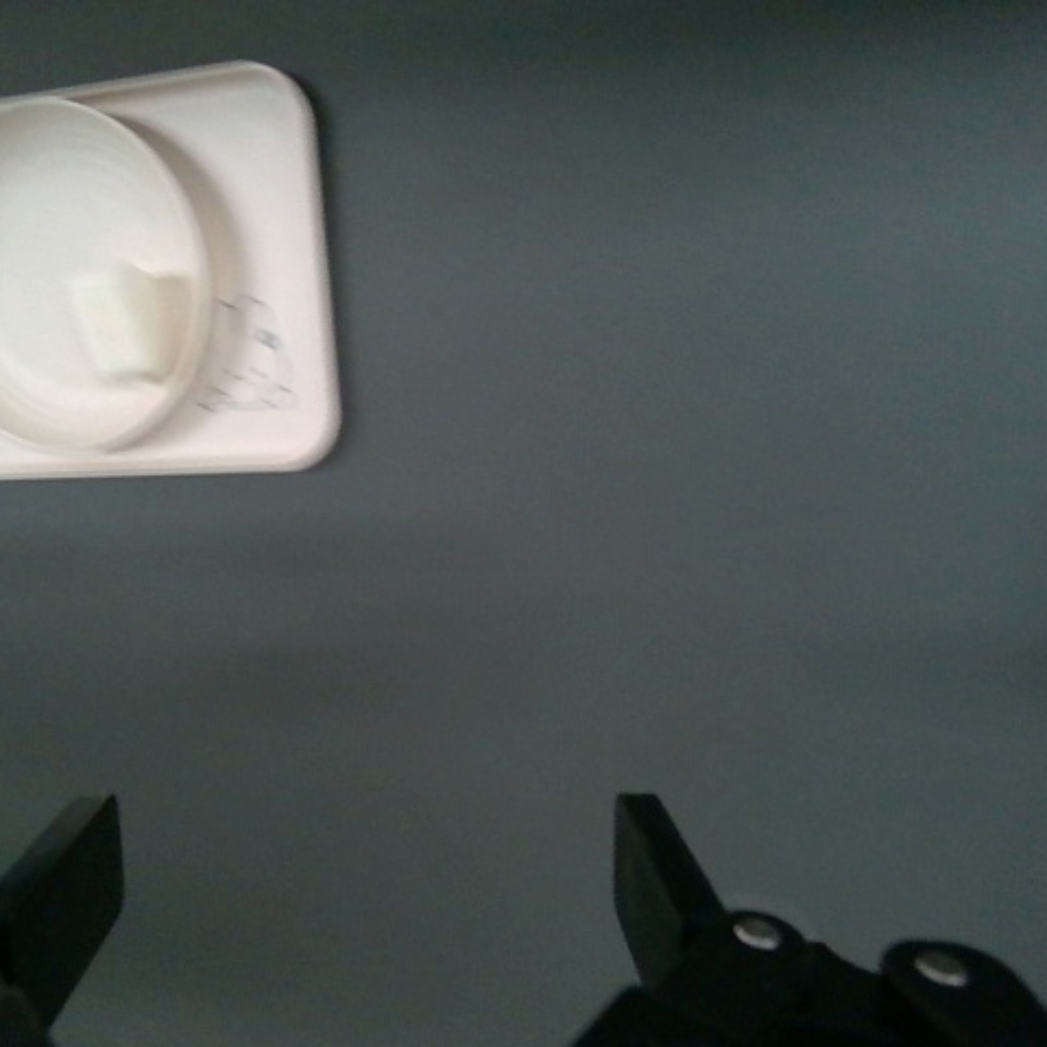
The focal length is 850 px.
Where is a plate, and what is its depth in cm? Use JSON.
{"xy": [44, 201], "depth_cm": 49.8}
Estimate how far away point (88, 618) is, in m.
0.558
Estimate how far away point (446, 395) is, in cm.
46.9
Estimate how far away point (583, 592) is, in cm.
47.7
